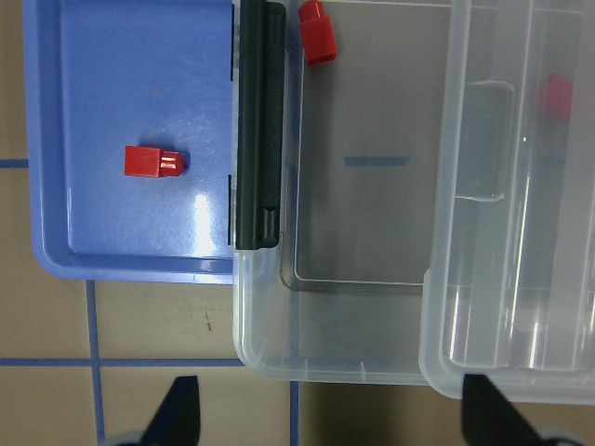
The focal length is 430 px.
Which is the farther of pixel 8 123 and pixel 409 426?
pixel 409 426

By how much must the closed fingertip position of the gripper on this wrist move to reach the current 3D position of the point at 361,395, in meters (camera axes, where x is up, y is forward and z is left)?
(-0.150, 0.357, -0.060)

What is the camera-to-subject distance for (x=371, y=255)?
0.49 metres

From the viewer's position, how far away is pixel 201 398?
20.45 inches

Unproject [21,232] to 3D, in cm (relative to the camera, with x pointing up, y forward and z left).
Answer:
(-1.2, 49.2, 32.1)

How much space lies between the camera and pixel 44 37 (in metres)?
0.45

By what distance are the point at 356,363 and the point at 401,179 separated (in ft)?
0.73

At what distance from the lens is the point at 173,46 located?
0.47m

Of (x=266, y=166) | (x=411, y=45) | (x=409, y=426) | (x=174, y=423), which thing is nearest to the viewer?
(x=174, y=423)

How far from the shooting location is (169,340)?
510 mm

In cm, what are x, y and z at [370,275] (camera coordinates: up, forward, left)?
(-6.1, 49.5, -8.0)

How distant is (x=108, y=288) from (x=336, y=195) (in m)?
0.29

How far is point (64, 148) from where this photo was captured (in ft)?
1.57

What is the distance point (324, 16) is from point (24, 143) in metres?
0.36

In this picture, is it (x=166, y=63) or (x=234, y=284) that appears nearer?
(x=234, y=284)

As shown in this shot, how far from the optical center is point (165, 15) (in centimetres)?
46.0

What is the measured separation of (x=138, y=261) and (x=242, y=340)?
0.703 ft

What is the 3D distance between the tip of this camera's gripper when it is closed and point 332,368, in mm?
182

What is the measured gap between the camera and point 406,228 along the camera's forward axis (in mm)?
488

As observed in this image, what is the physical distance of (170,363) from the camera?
514mm

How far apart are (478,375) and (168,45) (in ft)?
1.48

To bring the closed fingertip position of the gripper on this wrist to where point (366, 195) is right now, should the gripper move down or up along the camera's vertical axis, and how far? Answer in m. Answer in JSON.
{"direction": "up", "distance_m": 0.089}

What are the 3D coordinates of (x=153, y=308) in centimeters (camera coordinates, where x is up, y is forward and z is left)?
(-10.0, 50.4, 17.3)

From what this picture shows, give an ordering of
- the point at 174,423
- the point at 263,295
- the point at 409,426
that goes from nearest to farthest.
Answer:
the point at 174,423
the point at 263,295
the point at 409,426

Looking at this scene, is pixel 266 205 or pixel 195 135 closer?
pixel 266 205

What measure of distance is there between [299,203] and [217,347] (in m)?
0.20

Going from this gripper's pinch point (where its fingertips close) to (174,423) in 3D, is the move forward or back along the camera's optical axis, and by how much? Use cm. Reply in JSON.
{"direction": "back", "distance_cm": 4.4}
